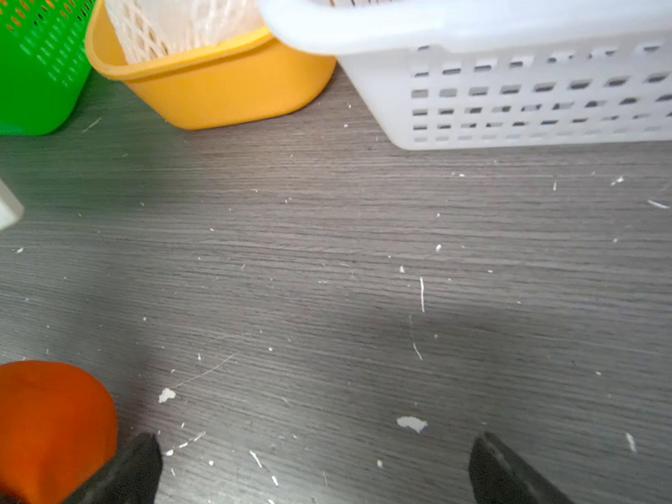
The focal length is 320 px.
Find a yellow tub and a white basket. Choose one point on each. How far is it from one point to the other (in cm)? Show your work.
Yellow tub: pixel (248, 78), depth ≈ 18.7 cm
White basket: pixel (611, 78), depth ≈ 10.6 cm
Gap across the image ≈ 14.4 cm
Depth gap = 18.7 − 10.6 = 8.1 cm
Total distance = √(gap across the image² + depth gap²) = √(14.4² + 8.1²) = 16.5 cm
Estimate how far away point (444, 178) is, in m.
0.18
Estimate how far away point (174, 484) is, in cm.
17.1
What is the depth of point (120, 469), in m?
0.08
